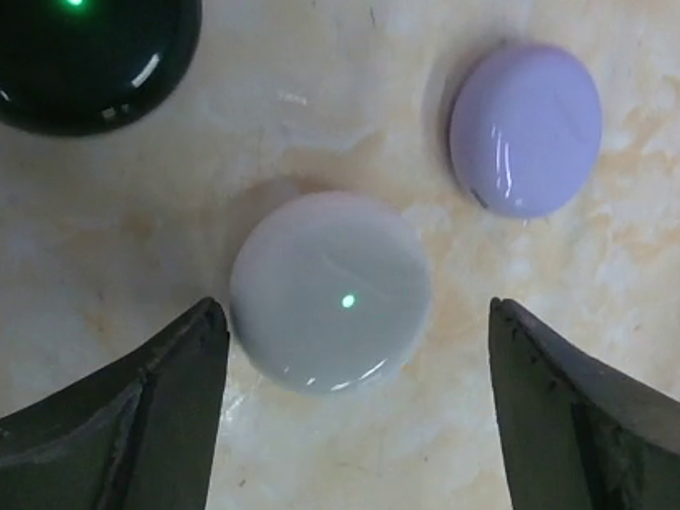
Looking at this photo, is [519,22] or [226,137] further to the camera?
[519,22]

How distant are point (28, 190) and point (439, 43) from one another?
109mm

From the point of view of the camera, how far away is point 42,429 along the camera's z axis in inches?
3.17

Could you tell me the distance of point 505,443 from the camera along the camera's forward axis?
13.1 centimetres

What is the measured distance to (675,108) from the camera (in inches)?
9.12

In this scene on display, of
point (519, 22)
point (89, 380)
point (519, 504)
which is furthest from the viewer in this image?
point (519, 22)

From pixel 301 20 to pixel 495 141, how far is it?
0.058 metres

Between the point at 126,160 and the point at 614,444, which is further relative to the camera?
the point at 126,160

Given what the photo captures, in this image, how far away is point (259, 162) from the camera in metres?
0.155

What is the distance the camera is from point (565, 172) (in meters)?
0.180

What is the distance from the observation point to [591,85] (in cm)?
17.7

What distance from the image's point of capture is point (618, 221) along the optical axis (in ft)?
0.753

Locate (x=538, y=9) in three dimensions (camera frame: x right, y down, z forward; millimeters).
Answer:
(59, -73, 188)

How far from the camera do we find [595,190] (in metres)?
0.219

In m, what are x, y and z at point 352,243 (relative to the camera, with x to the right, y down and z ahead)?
(0.003, -0.003, 0.146)

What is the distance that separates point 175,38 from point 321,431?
0.113m

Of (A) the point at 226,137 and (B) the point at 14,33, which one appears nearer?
(B) the point at 14,33

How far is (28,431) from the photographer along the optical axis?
0.080 metres

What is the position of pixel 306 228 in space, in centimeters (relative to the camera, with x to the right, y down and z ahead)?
(-0.7, -0.6, 14.4)

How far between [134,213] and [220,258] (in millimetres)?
23

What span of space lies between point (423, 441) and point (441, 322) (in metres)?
0.039

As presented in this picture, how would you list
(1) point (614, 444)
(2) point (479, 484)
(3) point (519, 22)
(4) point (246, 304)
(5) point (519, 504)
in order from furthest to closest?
(2) point (479, 484), (3) point (519, 22), (4) point (246, 304), (5) point (519, 504), (1) point (614, 444)

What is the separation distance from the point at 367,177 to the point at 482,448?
107 millimetres
